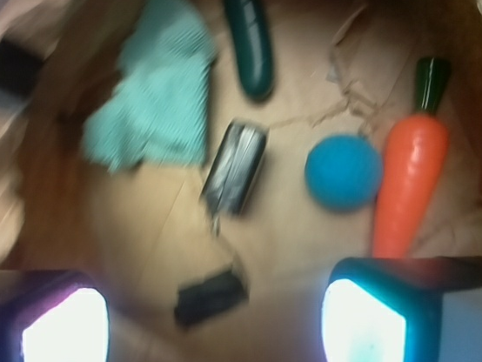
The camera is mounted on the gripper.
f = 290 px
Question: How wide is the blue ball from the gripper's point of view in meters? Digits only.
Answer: 0.04

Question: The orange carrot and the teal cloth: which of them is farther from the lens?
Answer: teal cloth

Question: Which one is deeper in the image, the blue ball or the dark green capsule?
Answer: dark green capsule

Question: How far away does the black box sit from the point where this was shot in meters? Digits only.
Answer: 0.15

